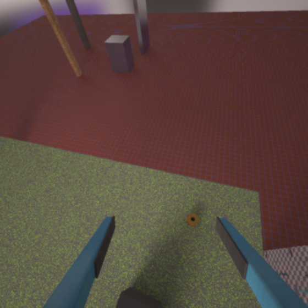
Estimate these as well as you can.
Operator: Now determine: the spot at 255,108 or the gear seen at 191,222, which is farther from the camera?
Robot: The spot at 255,108.
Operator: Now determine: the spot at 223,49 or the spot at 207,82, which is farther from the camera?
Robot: The spot at 223,49.
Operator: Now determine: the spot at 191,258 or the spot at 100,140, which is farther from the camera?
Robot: The spot at 100,140.
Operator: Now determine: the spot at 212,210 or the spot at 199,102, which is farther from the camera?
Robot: The spot at 199,102.
